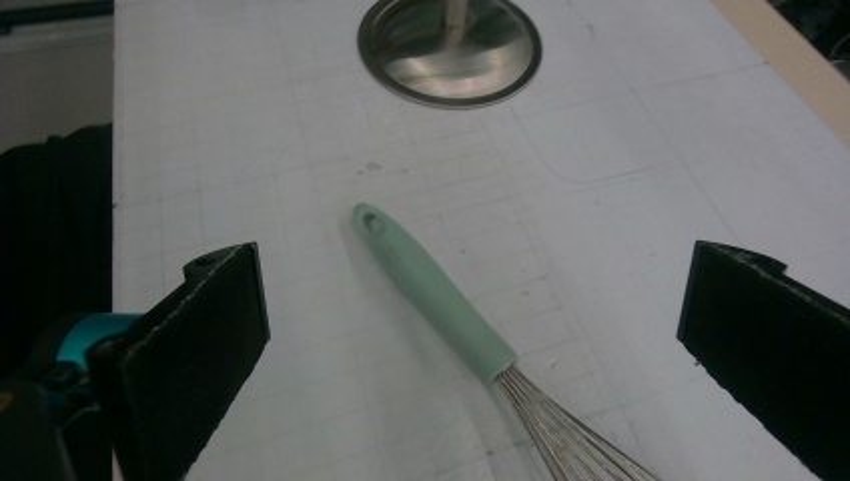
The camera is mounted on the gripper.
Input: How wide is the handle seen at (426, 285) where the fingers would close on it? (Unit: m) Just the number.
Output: 0.022
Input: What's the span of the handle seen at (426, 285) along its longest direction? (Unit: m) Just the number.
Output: 0.123
